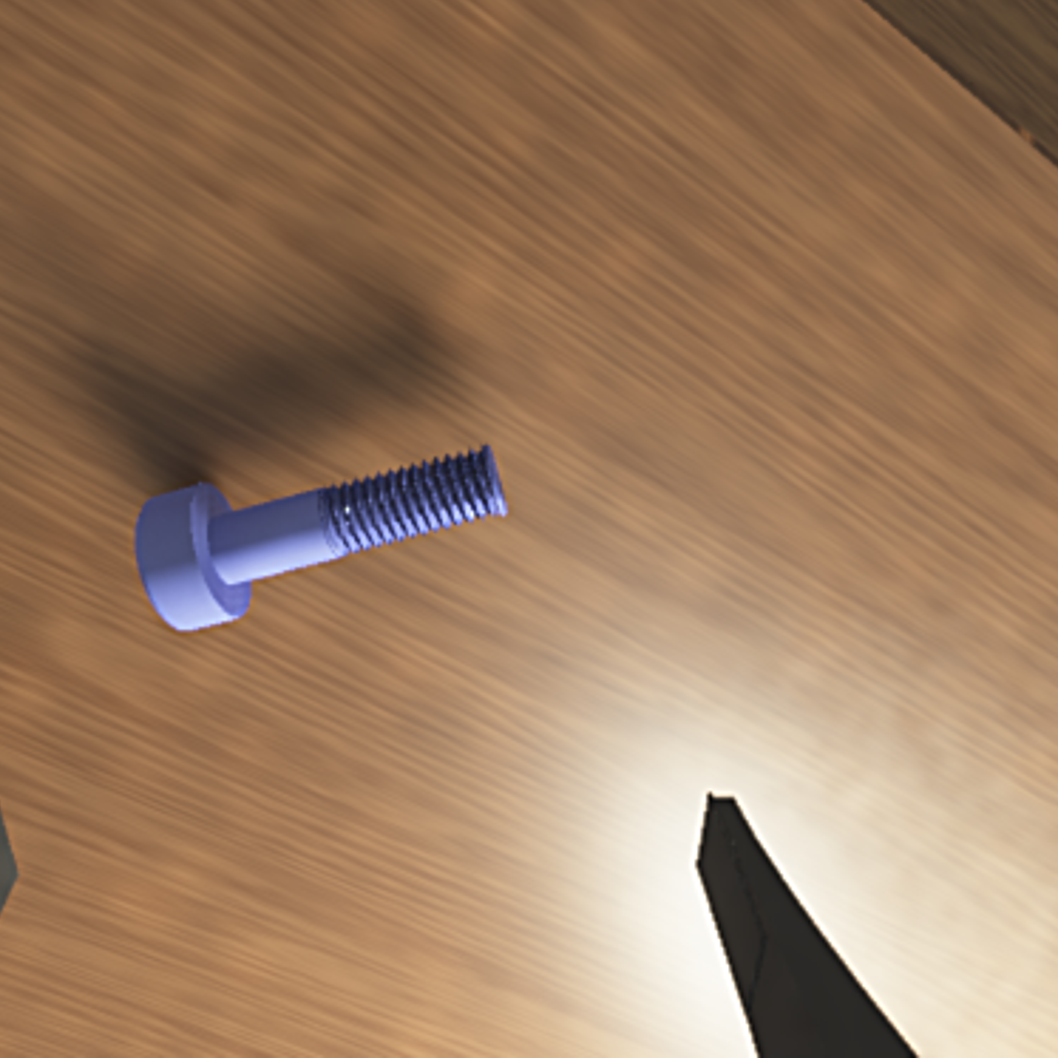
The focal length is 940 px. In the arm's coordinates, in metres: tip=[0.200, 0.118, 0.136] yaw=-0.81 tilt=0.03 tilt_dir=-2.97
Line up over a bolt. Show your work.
Bolt: at (293, 531)
Going straight down, the gripper lands at: (397, 414)
Offset right in the image ≈ -0.027 m
Offset up in the image ≈ -0.021 m
Image right, in the arm's axes = (cos(yaw), sin(yaw)) = (cos(-0.81), sin(-0.81)) = (0.689, -0.724)
Image up, in the arm's axes = (-sin(yaw), cos(yaw)) = (0.724, 0.689)
Move = offset right · image right + offset up · image up = -0.027 · (0.689, -0.724) + (-0.021) · (0.724, 0.689) = (-0.034, 0.005) m
Target = tip + move = (0.200, 0.118) + (-0.034, 0.005) = (0.166, 0.123) m
Distance to move = √((-0.034)² + 0.005²) = 0.034 m
Lined up before the move (within 0.02 m)? 0.034 ≥ 0.02, so no
